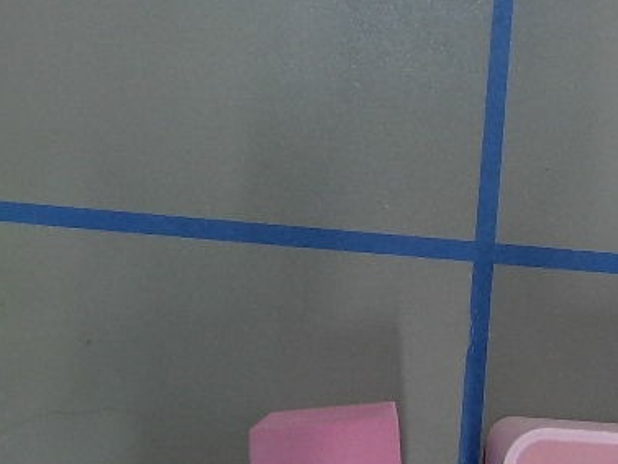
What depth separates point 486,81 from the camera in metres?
0.37

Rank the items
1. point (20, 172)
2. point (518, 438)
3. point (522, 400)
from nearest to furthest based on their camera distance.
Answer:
point (518, 438) → point (522, 400) → point (20, 172)

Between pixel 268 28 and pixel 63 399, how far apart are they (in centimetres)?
20.7

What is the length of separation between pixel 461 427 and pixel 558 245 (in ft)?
0.33

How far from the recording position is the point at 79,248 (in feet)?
1.26

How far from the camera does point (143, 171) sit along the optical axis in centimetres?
38.5

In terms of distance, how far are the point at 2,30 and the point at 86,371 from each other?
0.581 feet

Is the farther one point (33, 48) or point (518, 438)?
point (33, 48)

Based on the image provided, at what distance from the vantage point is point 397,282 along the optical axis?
36.7cm

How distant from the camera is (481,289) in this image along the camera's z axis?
1.192 feet

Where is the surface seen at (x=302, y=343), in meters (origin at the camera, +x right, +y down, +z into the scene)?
(-0.003, 0.054, 0.369)

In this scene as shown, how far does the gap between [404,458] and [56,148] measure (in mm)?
228

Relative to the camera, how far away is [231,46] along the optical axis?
0.39 metres

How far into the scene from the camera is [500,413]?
1.171ft

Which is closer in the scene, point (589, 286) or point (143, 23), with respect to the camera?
point (589, 286)

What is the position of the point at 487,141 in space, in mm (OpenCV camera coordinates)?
(89, -45, 370)

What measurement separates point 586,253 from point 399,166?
10.2 cm

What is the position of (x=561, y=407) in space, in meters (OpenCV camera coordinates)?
(0.121, 0.085, 0.354)

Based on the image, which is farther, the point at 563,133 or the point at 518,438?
the point at 563,133

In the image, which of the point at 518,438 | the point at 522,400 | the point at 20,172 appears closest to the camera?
the point at 518,438

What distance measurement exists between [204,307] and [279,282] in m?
0.04

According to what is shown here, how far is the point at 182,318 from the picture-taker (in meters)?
0.38

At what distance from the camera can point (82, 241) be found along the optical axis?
0.39m
